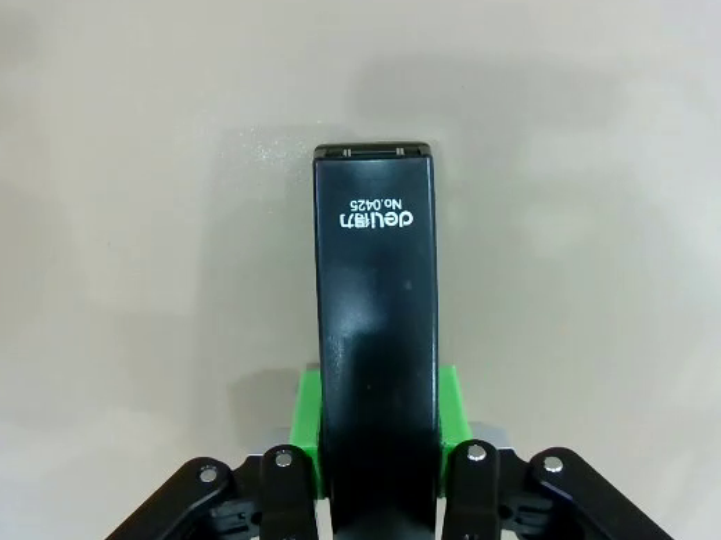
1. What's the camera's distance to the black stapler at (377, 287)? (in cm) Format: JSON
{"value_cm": 10.9}
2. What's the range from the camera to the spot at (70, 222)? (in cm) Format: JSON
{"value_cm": 14.7}
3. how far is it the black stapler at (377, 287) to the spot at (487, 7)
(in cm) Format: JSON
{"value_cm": 8.8}
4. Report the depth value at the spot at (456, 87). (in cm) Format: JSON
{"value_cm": 13.5}
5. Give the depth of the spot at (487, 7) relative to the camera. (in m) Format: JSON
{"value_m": 0.128}
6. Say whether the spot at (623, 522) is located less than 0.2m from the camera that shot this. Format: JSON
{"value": true}
